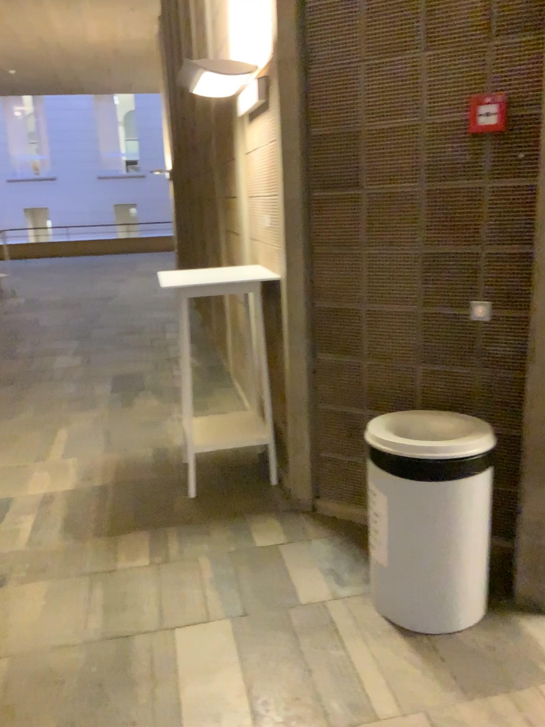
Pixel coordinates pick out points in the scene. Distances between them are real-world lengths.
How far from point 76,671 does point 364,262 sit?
1.95 metres

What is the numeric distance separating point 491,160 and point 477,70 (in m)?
0.33

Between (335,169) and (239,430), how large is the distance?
67.0 inches

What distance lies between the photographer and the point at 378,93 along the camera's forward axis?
8.26 feet

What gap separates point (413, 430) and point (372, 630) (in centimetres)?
75

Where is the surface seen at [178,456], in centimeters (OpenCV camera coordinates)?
(-59, 58, 390)

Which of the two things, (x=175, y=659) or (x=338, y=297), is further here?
(x=338, y=297)

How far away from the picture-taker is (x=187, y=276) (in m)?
3.18

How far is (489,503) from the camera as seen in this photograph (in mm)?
2363

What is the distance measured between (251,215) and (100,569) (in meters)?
2.03

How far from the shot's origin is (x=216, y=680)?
2.10 m

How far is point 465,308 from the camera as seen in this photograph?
2563 mm

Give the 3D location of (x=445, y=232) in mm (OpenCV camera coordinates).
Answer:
(706, -533, 2528)

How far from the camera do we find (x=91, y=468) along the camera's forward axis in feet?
12.4

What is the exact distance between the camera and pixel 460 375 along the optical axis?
8.68ft

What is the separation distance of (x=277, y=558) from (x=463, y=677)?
37.4 inches

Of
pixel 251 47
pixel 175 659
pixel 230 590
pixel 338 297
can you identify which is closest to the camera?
pixel 175 659

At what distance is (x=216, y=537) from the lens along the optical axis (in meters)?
2.97

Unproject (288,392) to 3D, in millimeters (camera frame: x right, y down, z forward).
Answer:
(80, 144, 3070)

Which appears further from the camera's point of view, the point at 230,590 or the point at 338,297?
the point at 338,297

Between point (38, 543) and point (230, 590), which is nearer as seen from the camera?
point (230, 590)

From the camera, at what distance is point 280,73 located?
8.84 feet

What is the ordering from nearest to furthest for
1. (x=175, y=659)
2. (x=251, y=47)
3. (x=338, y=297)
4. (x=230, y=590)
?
(x=175, y=659)
(x=230, y=590)
(x=338, y=297)
(x=251, y=47)
